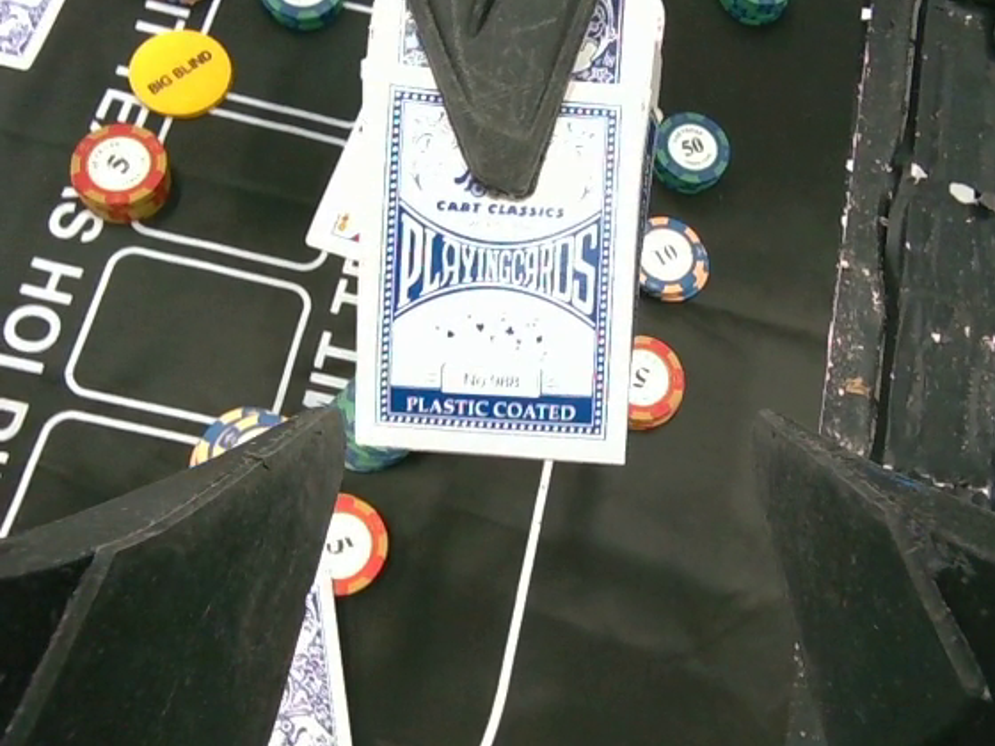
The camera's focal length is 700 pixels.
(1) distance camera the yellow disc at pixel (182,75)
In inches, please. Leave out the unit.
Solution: 13.4
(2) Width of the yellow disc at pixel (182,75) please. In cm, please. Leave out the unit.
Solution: 4.9
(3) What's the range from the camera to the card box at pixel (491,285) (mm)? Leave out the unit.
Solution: 161
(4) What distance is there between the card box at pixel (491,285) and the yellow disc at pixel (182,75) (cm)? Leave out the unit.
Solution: 27.5
